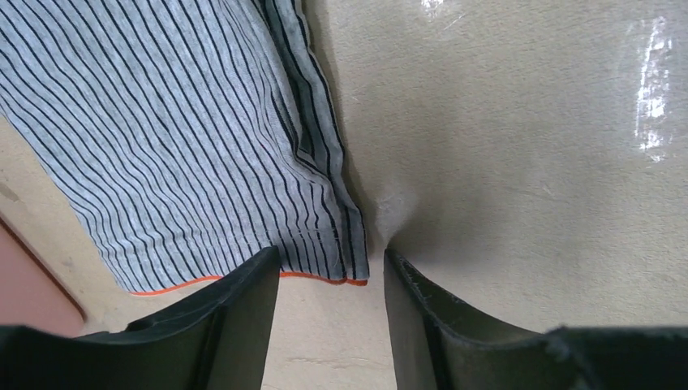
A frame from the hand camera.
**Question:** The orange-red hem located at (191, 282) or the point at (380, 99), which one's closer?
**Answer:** Closer: the point at (380, 99)

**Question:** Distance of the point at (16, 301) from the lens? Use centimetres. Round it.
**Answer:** The camera is 24 cm from the point at (16, 301).

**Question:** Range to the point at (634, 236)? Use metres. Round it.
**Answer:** 0.12 m, roughly.

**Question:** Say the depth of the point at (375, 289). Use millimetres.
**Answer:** 166 mm from the camera.

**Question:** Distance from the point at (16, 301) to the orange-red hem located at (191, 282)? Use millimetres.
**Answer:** About 164 mm.

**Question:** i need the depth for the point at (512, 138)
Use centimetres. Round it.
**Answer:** 11 cm, roughly.

